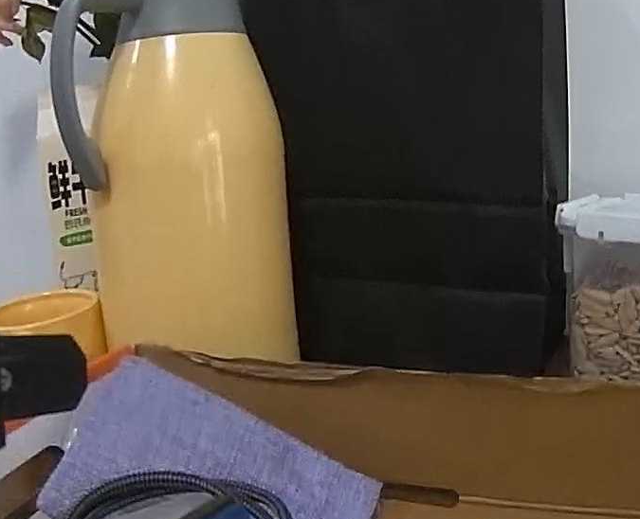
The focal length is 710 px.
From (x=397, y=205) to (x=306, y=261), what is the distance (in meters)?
0.092

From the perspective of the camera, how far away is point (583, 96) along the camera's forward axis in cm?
54.3

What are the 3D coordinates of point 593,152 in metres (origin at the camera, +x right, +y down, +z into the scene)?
(0.222, -0.093, 0.550)

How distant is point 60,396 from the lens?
0.162 m

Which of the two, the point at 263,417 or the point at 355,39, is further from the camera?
the point at 355,39

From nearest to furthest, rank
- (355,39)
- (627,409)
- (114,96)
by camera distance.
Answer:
(627,409) < (114,96) < (355,39)

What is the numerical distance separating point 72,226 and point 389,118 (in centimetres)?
28.0

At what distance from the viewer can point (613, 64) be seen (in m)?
0.526

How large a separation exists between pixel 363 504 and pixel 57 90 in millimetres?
296

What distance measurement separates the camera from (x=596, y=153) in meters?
0.548

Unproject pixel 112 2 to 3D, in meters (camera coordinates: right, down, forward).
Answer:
(-0.138, -0.163, 0.416)

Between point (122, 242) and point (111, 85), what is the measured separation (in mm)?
102

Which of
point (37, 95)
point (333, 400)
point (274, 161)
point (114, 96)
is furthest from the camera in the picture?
point (37, 95)

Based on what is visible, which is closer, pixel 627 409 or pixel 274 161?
pixel 627 409

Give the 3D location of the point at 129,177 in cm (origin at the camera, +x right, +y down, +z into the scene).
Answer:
(-12.2, -5.3, 43.4)

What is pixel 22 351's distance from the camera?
0.150 meters

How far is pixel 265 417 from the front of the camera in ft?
1.228

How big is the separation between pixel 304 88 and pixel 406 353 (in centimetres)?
22.2

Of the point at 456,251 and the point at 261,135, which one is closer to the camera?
the point at 261,135

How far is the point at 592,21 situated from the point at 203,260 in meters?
0.361

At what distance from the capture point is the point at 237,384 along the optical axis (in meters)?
0.377

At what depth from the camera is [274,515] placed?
0.840 feet

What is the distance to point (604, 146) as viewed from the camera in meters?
0.544
